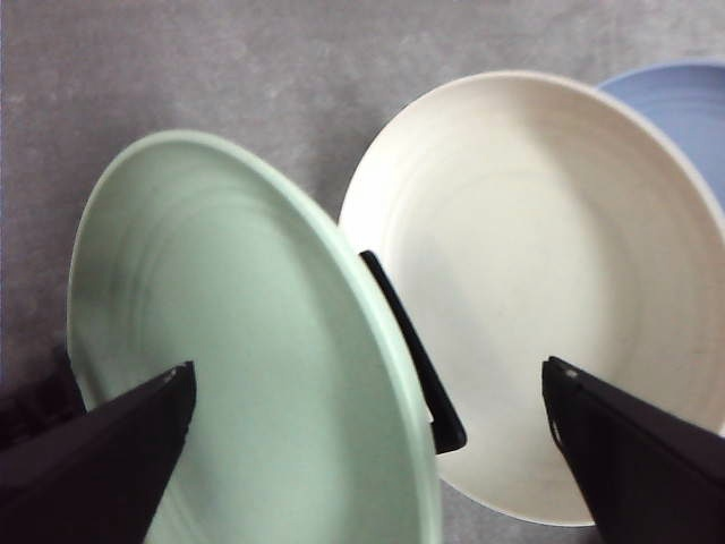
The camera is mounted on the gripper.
If the camera panned left, would the white plate at (x=535, y=220)'s distance from the centre of the view grow? Format: JSON -> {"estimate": "yes"}
Which way should the wrist camera pan, right or left, to push the green plate at (x=207, y=263) out of the image soonest? Format: JSON -> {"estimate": "right"}
